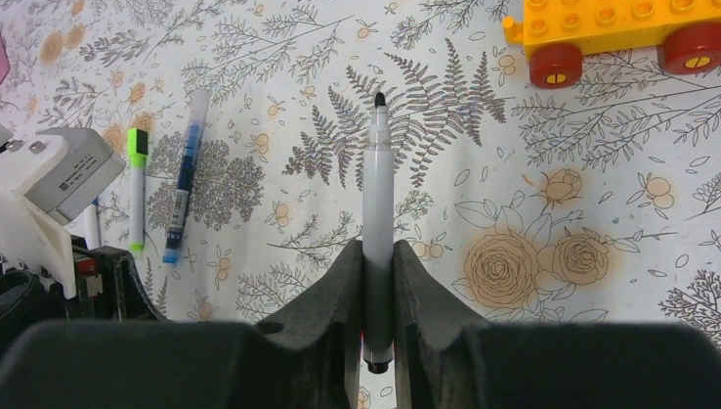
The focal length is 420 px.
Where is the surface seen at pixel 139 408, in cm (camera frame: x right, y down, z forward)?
(-1.6, 1.5, 3.2)

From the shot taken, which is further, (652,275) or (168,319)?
(168,319)

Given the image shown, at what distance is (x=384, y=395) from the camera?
0.809ft

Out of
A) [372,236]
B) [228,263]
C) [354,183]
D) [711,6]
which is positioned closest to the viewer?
[372,236]

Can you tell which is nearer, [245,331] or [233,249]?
[245,331]

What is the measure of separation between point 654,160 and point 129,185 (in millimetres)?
394

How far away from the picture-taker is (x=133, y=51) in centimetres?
41.6

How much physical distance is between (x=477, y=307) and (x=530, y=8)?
165 mm

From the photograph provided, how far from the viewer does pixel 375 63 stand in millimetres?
291

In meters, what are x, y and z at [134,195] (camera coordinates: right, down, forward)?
(-0.190, -0.008, 0.362)

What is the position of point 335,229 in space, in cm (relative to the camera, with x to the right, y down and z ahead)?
(-1.6, 1.6, 28.1)

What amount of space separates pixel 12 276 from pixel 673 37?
34.3cm

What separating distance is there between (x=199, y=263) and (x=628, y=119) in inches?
11.82

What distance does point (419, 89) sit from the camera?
0.27 meters

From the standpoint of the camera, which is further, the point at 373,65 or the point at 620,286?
the point at 373,65

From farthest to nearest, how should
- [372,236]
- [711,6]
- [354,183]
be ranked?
[354,183] → [711,6] → [372,236]

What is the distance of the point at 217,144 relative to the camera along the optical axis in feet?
1.12

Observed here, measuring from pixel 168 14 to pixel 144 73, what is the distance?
62 millimetres

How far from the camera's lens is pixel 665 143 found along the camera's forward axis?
206mm

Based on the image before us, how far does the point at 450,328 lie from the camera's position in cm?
7.4

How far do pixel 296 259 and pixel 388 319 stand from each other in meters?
0.17

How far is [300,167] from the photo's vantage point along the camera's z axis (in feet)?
0.99

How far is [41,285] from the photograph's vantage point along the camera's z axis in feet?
0.67
